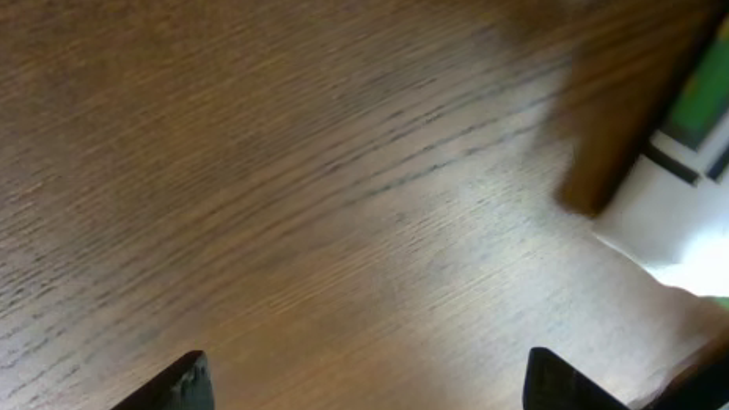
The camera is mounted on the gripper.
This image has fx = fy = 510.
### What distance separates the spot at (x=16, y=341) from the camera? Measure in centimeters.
~16.0 cm

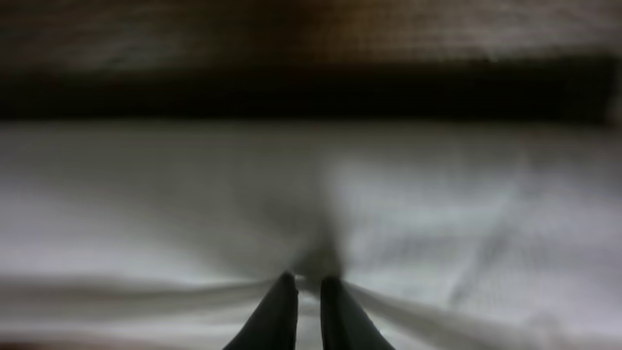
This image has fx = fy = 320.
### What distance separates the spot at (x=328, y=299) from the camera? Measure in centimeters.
~7.8 cm

